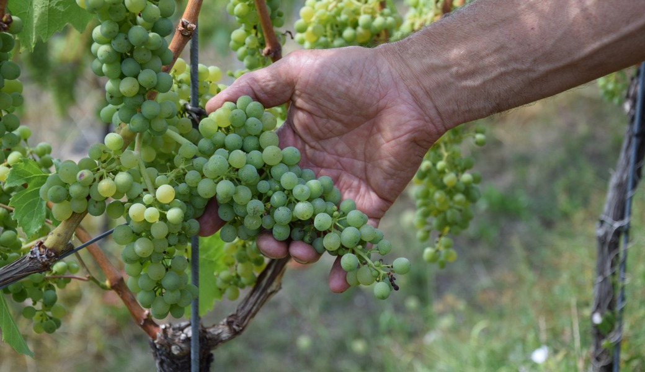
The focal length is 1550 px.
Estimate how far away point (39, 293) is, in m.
1.029
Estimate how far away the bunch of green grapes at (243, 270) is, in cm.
109.1
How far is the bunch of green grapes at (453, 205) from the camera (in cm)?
117.5
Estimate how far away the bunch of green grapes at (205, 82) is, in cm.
104.6
